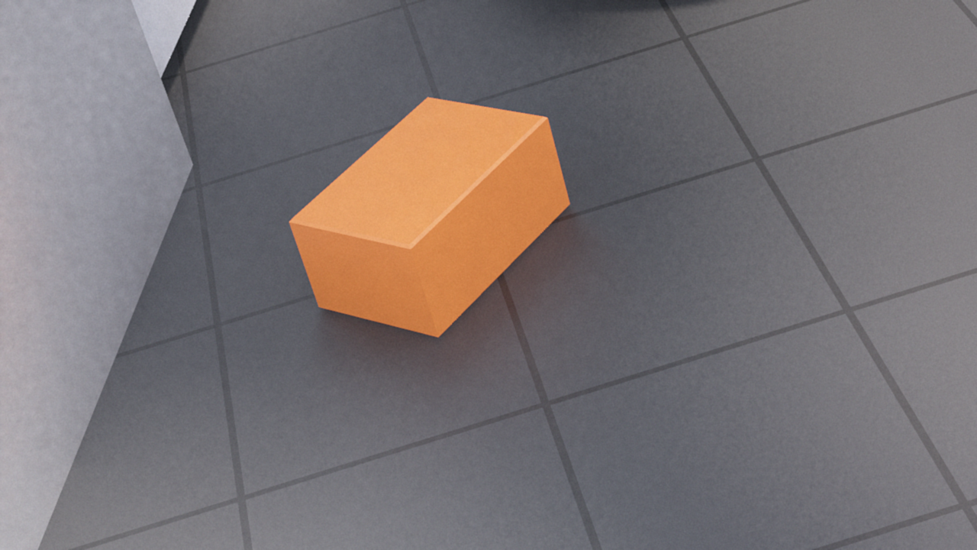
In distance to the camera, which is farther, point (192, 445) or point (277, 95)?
point (277, 95)

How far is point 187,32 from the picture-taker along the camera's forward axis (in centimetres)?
54.5

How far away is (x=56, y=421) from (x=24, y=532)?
27 mm

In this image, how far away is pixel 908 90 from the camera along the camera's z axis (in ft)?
1.444

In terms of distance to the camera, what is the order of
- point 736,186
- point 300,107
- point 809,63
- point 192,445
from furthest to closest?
point 300,107, point 809,63, point 736,186, point 192,445

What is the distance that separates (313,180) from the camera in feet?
1.536

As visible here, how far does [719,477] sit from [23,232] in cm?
13.9

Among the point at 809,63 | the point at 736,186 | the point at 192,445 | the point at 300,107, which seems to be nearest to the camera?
the point at 192,445

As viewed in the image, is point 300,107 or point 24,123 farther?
point 300,107

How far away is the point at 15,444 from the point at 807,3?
20.8cm

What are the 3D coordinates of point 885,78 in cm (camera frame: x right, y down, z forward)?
(8.4, -4.2, 44.6)

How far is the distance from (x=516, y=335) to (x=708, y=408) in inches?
1.86

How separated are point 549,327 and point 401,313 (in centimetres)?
3.0

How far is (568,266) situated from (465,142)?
3.2cm

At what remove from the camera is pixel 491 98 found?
1.571ft

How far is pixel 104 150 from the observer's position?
0.438 meters

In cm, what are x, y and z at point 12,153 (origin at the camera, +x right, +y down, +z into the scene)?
(-8.9, -2.3, 39.5)

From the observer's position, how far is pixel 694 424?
14.51 inches

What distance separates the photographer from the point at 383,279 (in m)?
0.406

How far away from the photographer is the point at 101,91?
44.0 cm

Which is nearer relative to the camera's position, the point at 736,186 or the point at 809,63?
the point at 736,186

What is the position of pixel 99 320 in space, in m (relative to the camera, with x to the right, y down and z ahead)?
(-0.078, 0.009, 0.424)

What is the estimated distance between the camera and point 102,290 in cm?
42.7
